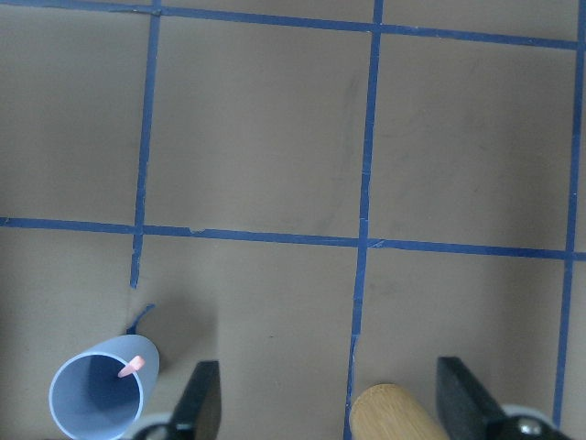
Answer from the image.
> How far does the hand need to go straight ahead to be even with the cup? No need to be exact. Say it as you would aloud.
Twenty-three centimetres.
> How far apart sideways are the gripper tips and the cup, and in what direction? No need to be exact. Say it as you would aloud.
Left: twenty centimetres.
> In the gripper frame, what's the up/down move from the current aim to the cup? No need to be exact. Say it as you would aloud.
Down: fourteen centimetres.
